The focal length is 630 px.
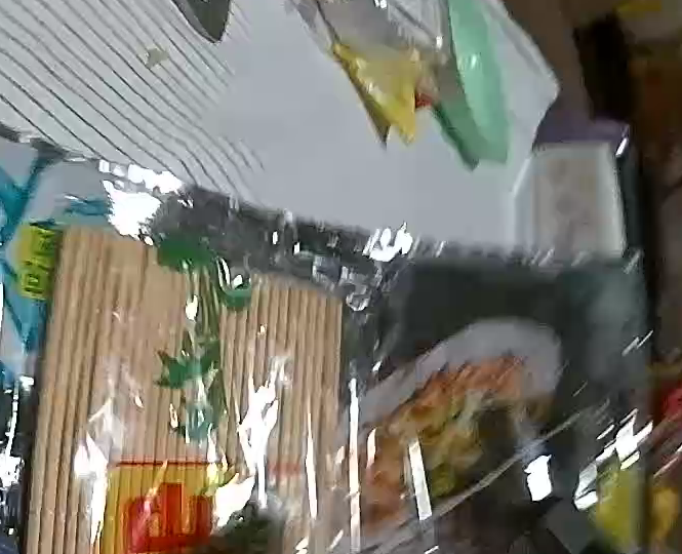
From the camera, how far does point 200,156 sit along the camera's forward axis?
17.0 cm

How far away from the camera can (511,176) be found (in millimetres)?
522

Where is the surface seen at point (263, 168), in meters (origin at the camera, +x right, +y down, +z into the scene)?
(-0.024, -0.034, 0.197)

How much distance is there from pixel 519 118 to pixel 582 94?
3.396 ft

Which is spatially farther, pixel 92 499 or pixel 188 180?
pixel 188 180

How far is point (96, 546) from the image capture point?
10.9cm

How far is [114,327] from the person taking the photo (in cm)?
12.2

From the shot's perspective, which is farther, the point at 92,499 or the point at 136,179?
the point at 136,179

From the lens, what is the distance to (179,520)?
0.123 meters

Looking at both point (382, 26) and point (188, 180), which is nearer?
point (188, 180)

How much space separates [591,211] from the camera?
513 millimetres

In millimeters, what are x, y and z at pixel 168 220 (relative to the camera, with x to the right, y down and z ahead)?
(-39, -14, 143)

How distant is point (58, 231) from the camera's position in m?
0.120

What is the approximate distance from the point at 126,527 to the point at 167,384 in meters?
0.031

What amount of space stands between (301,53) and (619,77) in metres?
1.598

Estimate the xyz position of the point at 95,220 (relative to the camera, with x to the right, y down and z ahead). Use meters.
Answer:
(-0.052, -0.013, 0.128)

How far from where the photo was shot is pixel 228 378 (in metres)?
0.140

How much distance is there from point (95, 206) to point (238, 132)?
0.222 feet

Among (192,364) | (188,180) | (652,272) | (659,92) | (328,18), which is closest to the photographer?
(192,364)

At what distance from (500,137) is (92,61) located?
0.362 metres

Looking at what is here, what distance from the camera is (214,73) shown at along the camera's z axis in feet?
0.589

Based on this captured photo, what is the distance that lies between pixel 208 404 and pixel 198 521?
1.02 inches

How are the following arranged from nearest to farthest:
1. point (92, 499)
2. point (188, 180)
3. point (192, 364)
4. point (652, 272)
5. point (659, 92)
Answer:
point (92, 499)
point (192, 364)
point (188, 180)
point (652, 272)
point (659, 92)
